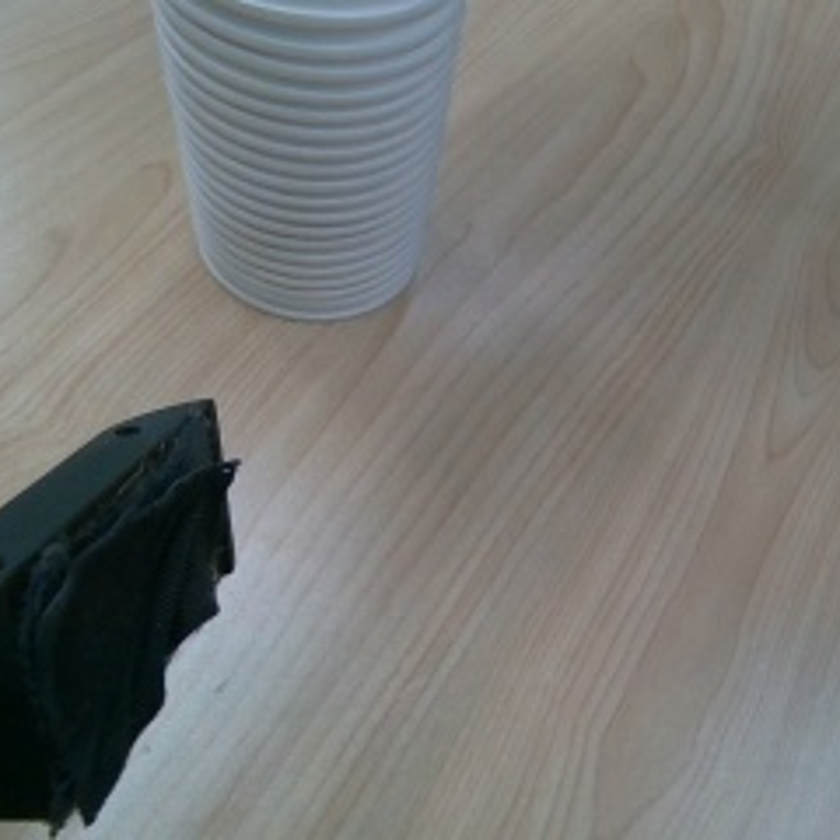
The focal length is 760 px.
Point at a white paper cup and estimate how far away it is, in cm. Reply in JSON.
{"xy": [309, 78], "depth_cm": 16.2}
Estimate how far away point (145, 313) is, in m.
0.225
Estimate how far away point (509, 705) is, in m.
0.191
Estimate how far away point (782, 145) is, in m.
0.330
